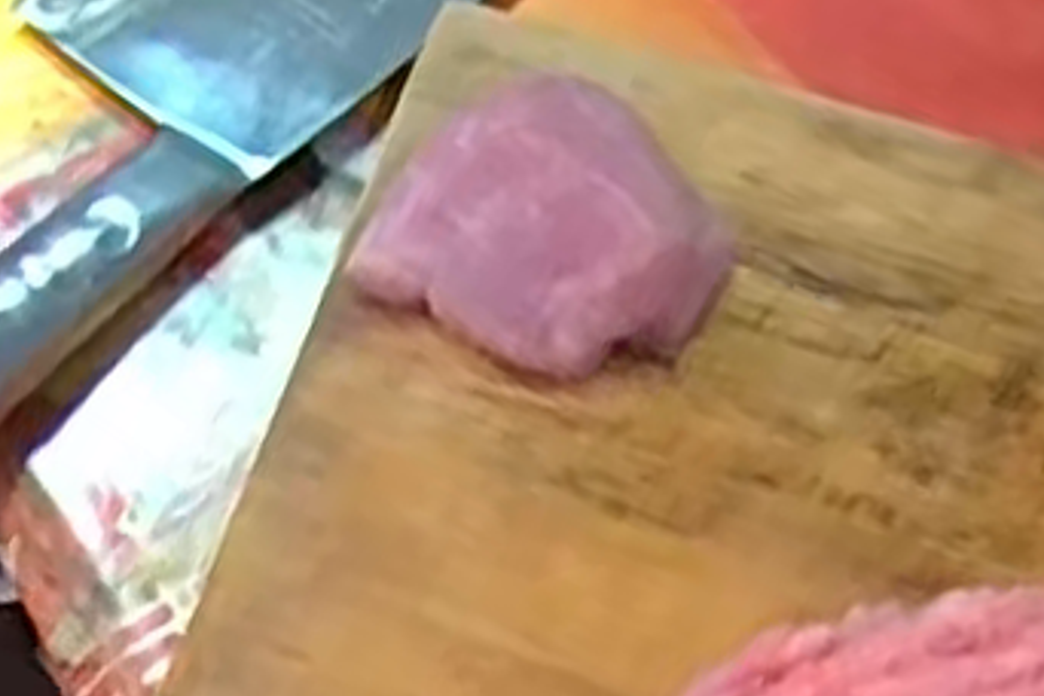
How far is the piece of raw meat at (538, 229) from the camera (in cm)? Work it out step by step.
Opposite edges: (412, 154), (712, 304)
True span ~ 7.8 cm
Span in pixels = sqrt((712 - 412)**2 + (304 - 154)**2) = 335 px
Focal length ~ 1870 px
Depth = focal length * true span / span in pixels = 1870 * 7.8 / 335 = 43.5 cm
